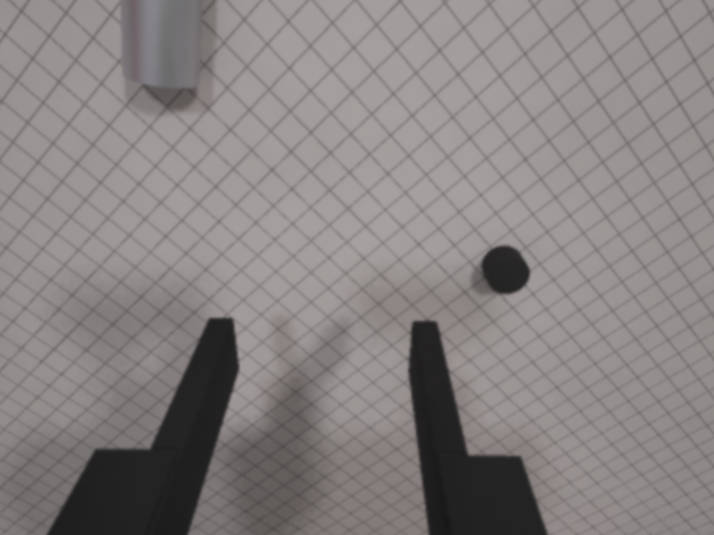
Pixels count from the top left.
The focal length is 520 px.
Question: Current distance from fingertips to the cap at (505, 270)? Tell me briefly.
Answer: Around 9.6 cm to the cap at (505, 270).

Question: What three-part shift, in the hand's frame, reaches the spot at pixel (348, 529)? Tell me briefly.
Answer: Should be 0.6 cm right, 19.7 cm down and 7.1 cm forward.

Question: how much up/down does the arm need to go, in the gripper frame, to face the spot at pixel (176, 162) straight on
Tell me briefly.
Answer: A correction of 3.9 cm up.

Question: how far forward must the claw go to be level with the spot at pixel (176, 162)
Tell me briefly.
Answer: About 7.0 cm along the axis.

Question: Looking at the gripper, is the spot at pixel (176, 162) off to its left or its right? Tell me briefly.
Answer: Looks like left.

